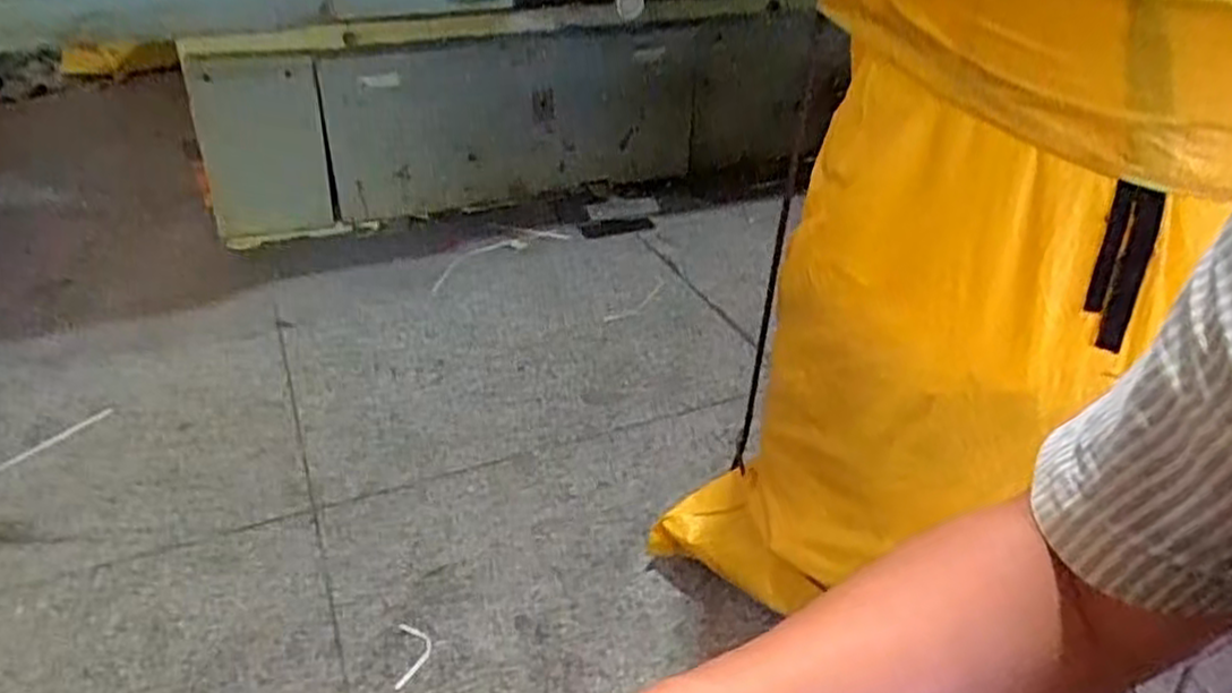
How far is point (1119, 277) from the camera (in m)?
0.839
